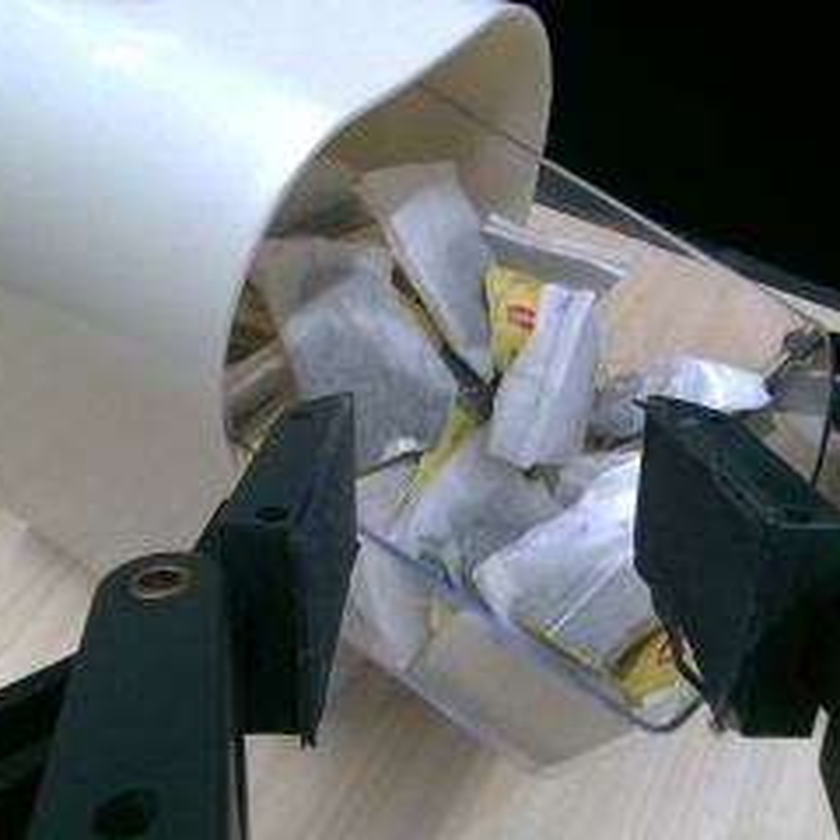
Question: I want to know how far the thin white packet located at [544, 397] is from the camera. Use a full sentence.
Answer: The distance from the camera to the thin white packet located at [544, 397] is 0.169 metres.

